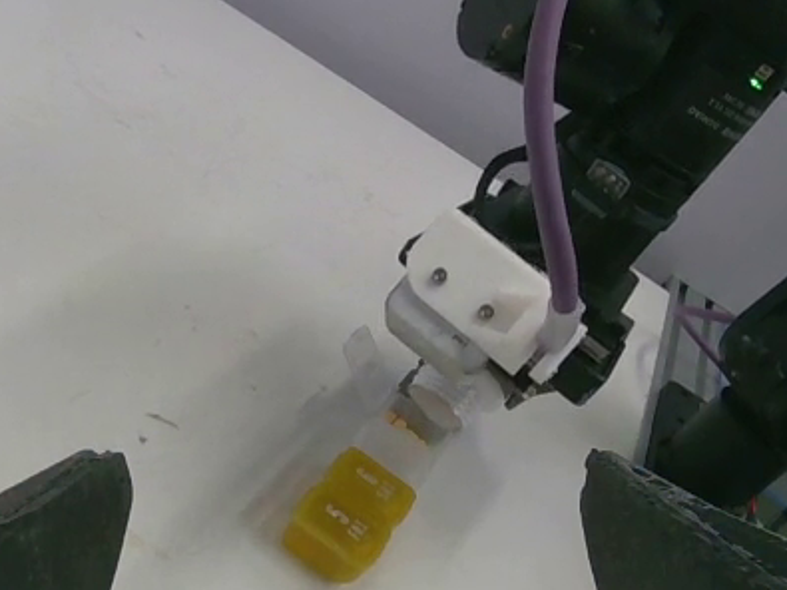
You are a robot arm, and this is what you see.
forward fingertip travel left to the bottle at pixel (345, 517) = 3 in
